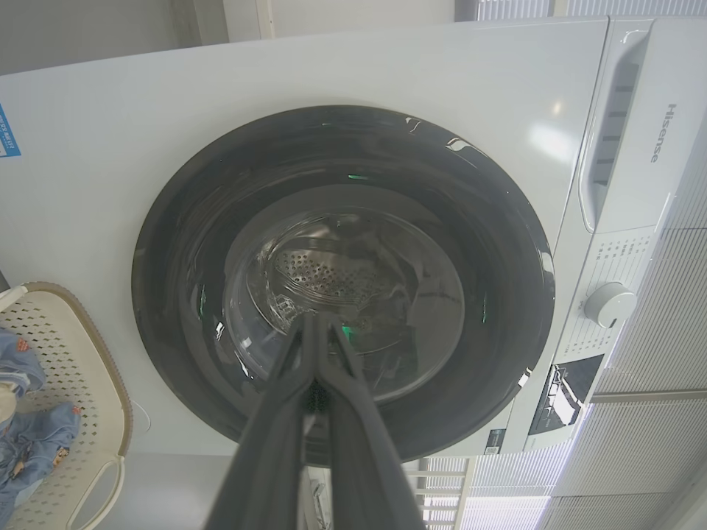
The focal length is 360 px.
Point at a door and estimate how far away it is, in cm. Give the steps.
Location: (177, 242)
Edges: (134, 255), (553, 301)
Size in the image = sqrt((553 - 134)**2 + (301 - 255)**2) = 422 px
Physical size ~ 45.5 cm
Depth = focal length * physical size / size in the image = 360 * 45.5 / 422 = 38.8 cm
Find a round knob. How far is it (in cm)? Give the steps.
Location: (610, 303)
Edges: (595, 323), (624, 287)
Size in the image = sqrt((624 - 595)**2 + (323 - 287)**2) = 46 px
Physical size ~ 5.3 cm
Depth = focal length * physical size / size in the image = 360 * 5.3 / 46 = 41.5 cm
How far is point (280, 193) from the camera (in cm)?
37.5
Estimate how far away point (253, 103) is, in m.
0.336
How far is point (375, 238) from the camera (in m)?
0.434
